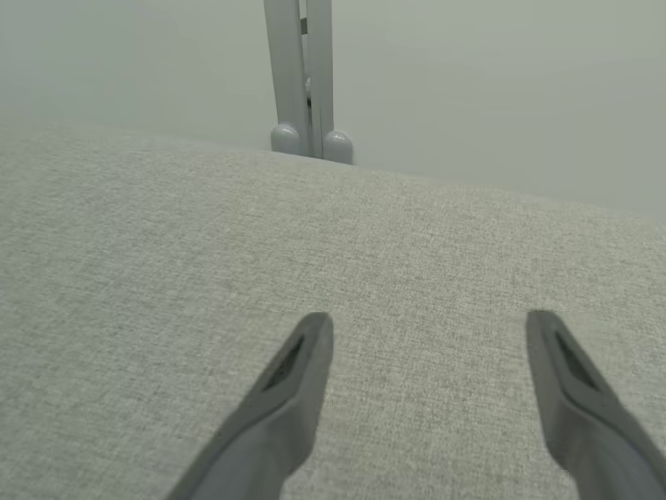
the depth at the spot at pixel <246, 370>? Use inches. approximately 6.7 inches
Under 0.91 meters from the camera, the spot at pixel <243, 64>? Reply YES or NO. YES
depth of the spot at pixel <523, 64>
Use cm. approximately 53.1 centimeters
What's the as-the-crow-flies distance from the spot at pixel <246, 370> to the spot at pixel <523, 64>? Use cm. approximately 49.8 centimeters
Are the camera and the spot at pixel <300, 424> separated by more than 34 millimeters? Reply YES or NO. YES
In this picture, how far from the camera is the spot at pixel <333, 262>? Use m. approximately 0.222 meters
